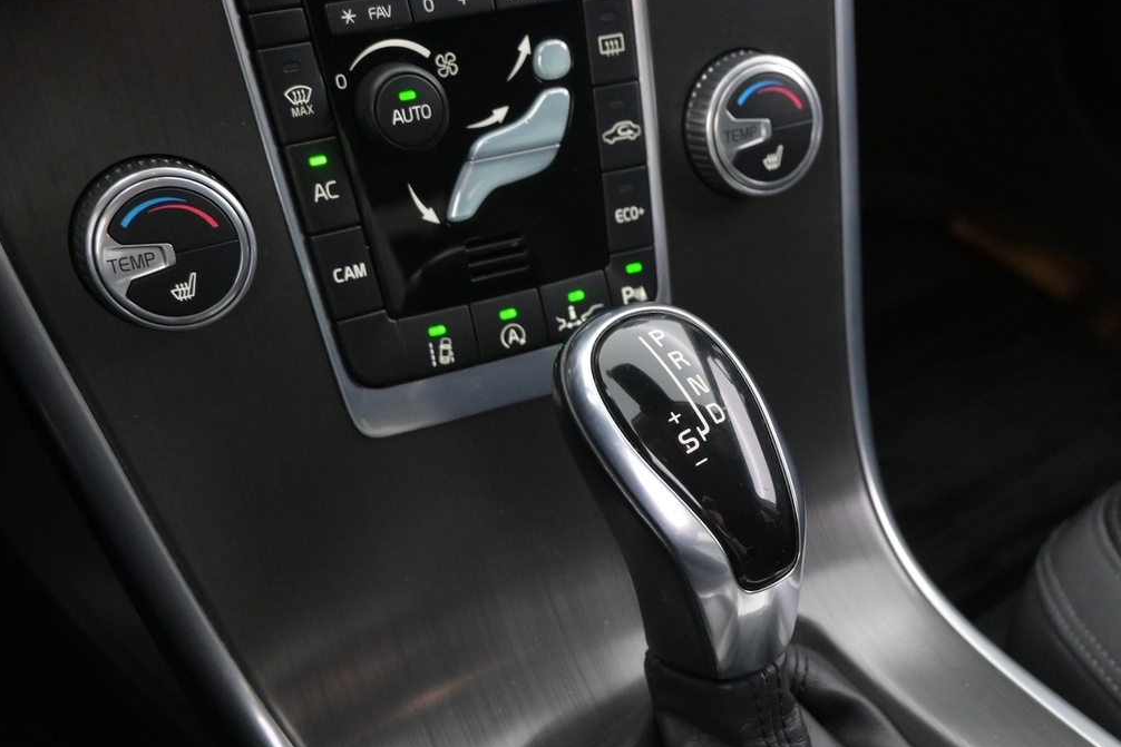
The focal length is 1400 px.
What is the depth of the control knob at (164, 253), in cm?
38.2
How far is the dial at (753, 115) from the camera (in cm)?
45.8
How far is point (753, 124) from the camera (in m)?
0.450
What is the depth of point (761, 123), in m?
0.450
